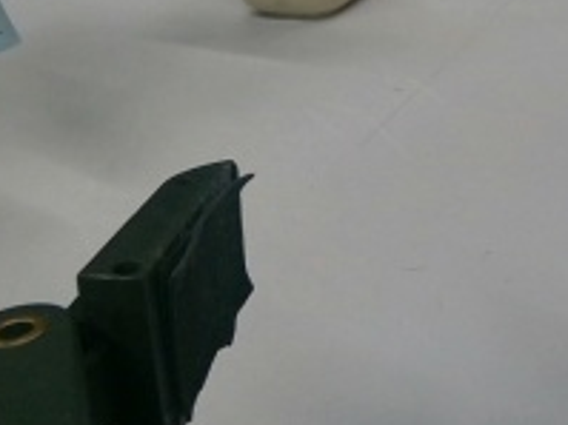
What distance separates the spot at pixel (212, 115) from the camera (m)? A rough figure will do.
0.31
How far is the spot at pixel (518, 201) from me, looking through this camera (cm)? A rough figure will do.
21
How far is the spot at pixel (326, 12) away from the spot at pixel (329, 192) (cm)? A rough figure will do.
18
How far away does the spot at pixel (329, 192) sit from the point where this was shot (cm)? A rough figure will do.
24
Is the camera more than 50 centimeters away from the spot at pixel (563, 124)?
nope
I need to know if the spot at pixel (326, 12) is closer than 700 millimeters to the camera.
yep
